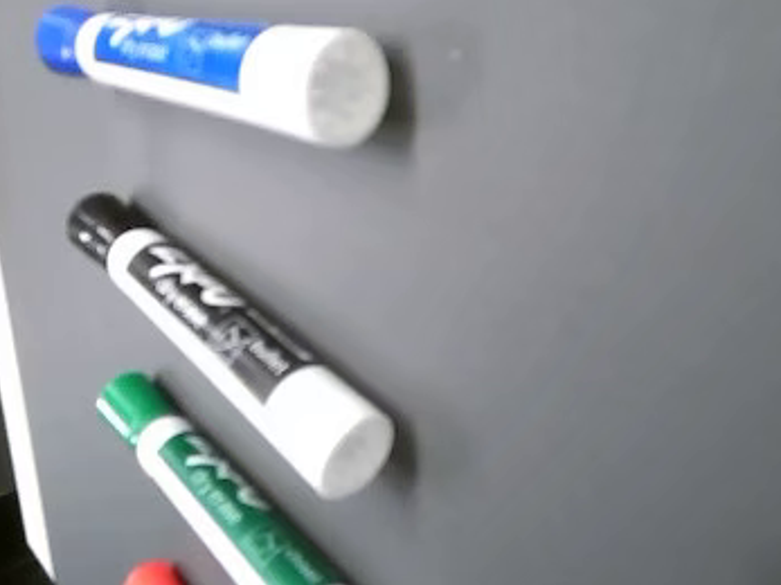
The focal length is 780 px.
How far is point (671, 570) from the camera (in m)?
0.10
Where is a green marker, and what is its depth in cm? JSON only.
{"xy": [277, 570], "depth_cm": 17.2}
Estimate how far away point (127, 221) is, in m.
0.20
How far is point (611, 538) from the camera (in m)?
0.11
